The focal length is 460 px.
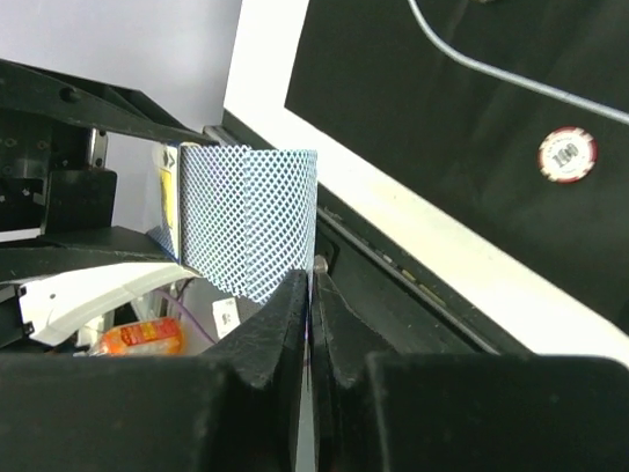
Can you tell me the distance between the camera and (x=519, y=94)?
0.355 metres

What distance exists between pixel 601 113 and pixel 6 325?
591 millimetres

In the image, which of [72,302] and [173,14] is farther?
[173,14]

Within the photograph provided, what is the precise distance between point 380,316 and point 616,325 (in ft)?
0.767

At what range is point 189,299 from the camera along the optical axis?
929 millimetres

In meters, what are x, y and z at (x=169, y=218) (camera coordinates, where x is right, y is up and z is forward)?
(-0.081, 0.010, 0.255)

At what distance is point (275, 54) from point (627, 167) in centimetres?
45.5

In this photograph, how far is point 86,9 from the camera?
600 mm

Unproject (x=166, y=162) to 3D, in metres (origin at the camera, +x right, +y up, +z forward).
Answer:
(-0.083, 0.042, 0.255)

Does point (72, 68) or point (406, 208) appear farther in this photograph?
point (72, 68)

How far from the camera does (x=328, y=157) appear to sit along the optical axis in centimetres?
54.9

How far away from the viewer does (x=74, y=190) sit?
10.96 inches

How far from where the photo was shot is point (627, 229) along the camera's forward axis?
30.7cm

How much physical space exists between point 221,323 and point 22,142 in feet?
1.985

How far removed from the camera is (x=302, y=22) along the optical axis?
0.559 meters

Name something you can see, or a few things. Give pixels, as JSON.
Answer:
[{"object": "card", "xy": [248, 216]}]

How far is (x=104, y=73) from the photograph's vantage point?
65.6cm

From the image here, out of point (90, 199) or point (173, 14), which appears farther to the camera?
point (173, 14)
